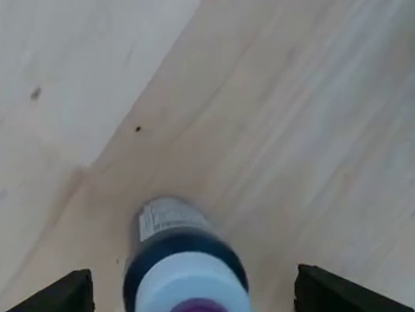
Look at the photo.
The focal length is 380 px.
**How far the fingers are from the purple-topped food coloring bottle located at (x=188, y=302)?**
About 0.027m

